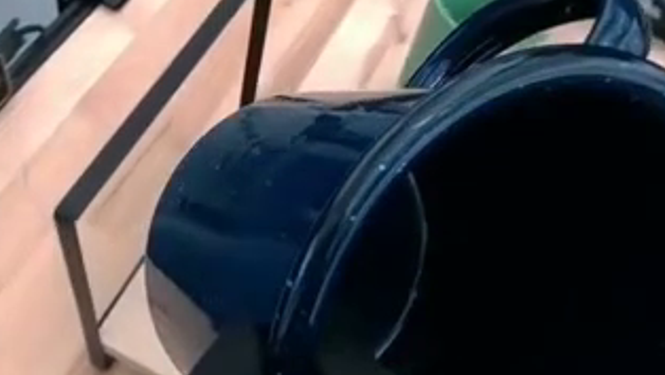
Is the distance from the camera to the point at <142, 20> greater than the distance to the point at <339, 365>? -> Yes.
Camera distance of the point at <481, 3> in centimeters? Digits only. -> 53.7
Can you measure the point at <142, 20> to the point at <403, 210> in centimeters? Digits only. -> 46.5
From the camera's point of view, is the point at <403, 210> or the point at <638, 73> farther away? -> point at <403, 210>
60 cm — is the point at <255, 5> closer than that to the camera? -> Yes.
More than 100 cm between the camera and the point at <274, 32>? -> No.
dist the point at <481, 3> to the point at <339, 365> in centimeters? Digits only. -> 48.8
